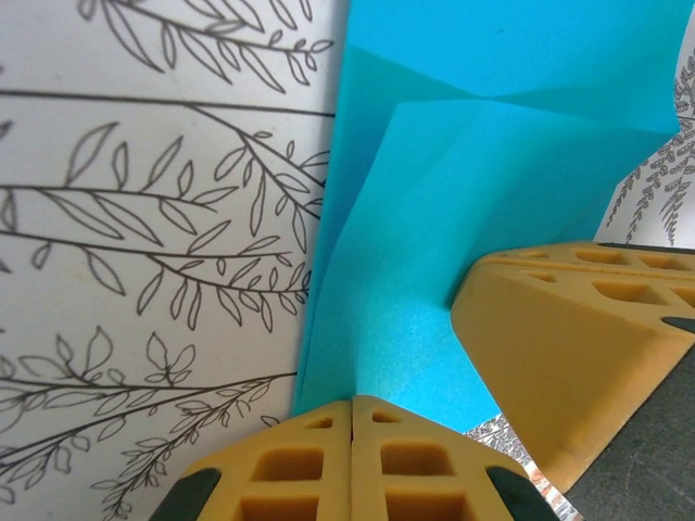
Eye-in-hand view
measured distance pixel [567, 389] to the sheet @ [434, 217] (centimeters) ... 4
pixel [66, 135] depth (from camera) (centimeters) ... 4
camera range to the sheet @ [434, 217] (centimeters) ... 8
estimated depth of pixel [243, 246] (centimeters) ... 6
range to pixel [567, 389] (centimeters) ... 7
